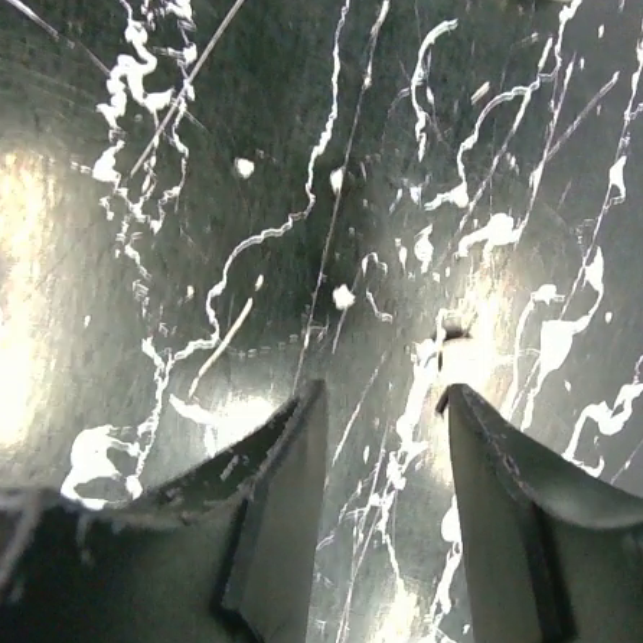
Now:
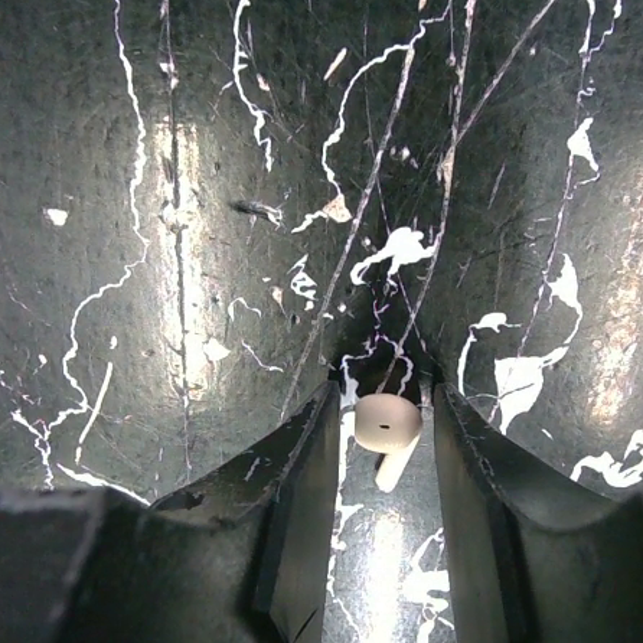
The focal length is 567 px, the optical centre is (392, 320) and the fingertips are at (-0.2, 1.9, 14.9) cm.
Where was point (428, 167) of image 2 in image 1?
[525, 173]
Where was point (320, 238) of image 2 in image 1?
[444, 214]
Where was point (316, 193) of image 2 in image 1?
[448, 180]
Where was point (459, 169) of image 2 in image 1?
[543, 178]
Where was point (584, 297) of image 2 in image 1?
[605, 280]
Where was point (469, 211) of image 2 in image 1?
[545, 208]
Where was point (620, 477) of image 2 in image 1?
[610, 424]
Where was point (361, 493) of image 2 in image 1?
[427, 431]
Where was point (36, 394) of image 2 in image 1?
[173, 323]
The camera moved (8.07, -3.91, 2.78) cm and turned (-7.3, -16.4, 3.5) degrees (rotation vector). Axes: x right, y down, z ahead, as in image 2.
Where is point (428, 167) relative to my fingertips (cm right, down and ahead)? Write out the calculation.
Same point in image 1: (525, 173)
Lens distortion: small
Corrected for the turn = (525, 173) rotated by (7.3, 16.4, -3.5) degrees = (712, 54)
Parallax in x = 712 - 428 = 284 px
Pixels from centre = 712 - 392 = 320 px
Depth = (focal length × move right - pixels from centre × move ahead) / parallax = (567 × 8.07 - 320 × 2.78) / 284 = (4575.69 - 889.6) / 284 = 3686.09 / 284 = 13.0 cm
Right of the camera = (x - centre x) × depth / focal length = (428 - 392) × 13.0 / 567 = 0.8 cm
Down from the camera = (y - centre y) × depth / focal length = (167 - 320) × 13.0 / 567 = -3.5 cm
From the fingertips = (right, down, depth) - fingertips = (0.8, -3.5, 13.0) - (-0.2, 1.9, 14.9) = (1.0, -5.4, -1.9) cm
Is that point where the fingertips would close? no
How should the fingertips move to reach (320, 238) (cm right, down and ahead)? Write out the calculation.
Same point in image 1: (444, 214)
Lens distortion: small
Corrected for the turn = (444, 214) rotated by (7.3, 16.4, -3.5) degrees = (612, 117)
Parallax in x = 612 - 320 = 292 px
Pixels from centre = 612 - 392 = 220 px
Depth = (focal length × move right - pixels from centre × move ahead) / parallax = (567 × 8.07 - 220 × 2.78) / 292 = (4575.69 - 611.6) / 292 = 3964.09 / 292 = 13.6 cm
Right of the camera = (x - centre x) × depth / focal length = (320 - 392) × 13.6 / 567 = -1.7 cm
Down from the camera = (y - centre y) × depth / focal length = (238 - 320) × 13.6 / 567 = -2.0 cm
From the fingertips = (right, down, depth) - fingertips = (-1.7, -2.0, 13.6) - (-0.2, 1.9, 14.9) = (-1.5, -3.9, -1.3) cm
Is that point where the fingertips would close? no
